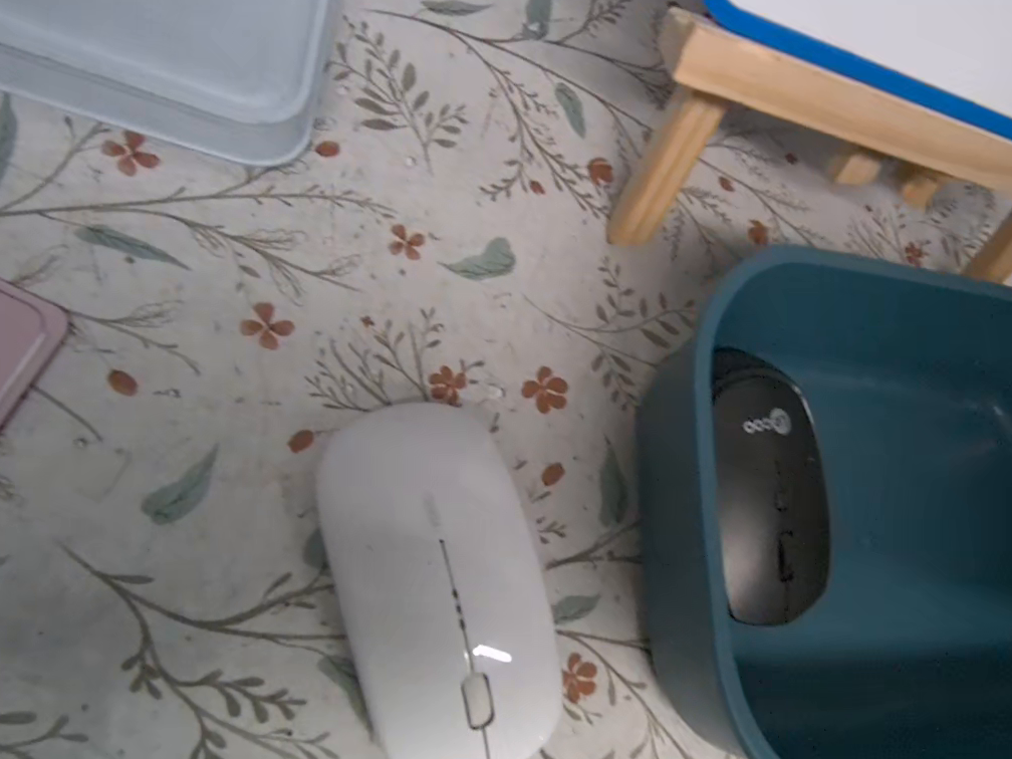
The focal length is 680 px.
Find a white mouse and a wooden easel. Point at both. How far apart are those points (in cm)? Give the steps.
White mouse: pixel (425, 518), depth ≈ 19.0 cm
Wooden easel: pixel (726, 70), depth ≈ 19.7 cm
Offset in the image plane ≈ 14.9 cm
Depth offset = 19.7 − 19.0 = 0.7 cm
Total distance = √(offset in the image plane² + depth offset²) = √(14.9² + 0.7²) = 14.9 cm
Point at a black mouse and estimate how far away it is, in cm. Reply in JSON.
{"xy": [772, 506], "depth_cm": 23.9}
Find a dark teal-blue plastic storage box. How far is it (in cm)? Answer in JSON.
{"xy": [1007, 648], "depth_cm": 30.8}
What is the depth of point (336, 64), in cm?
23.9
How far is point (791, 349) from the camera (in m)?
0.276
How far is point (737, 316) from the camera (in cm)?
24.0
